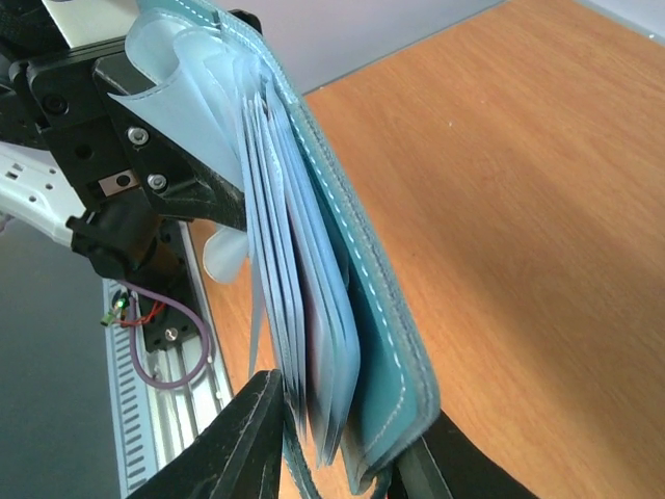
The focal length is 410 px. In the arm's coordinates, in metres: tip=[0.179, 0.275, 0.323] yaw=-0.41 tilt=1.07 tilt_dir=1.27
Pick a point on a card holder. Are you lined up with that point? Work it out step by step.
Card holder: pixel (343, 261)
Where the gripper would land if it went straight down: (332, 391)
Offset right in the image ≈ 0.008 m
Offset up in the image ≈ 0.018 m
Image right, in the arm's axes = (cos(yaw), sin(yaw)) = (cos(-0.41), sin(-0.41)) = (0.917, -0.399)
Image up, in the arm's axes = (-sin(yaw), cos(yaw)) = (0.399, 0.917)
Move = offset right · image right + offset up · image up = 0.008 · (0.917, -0.399) + 0.018 · (0.399, 0.917) = (0.015, 0.013) m
Target = tip + move = (0.179, 0.275) + (0.015, 0.013) = (0.194, 0.288) m
Length of the move = √(0.015² + 0.013²) = 0.01985 m
Lined up (within 0.02 m)? 0.01985 < 0.02, so yes
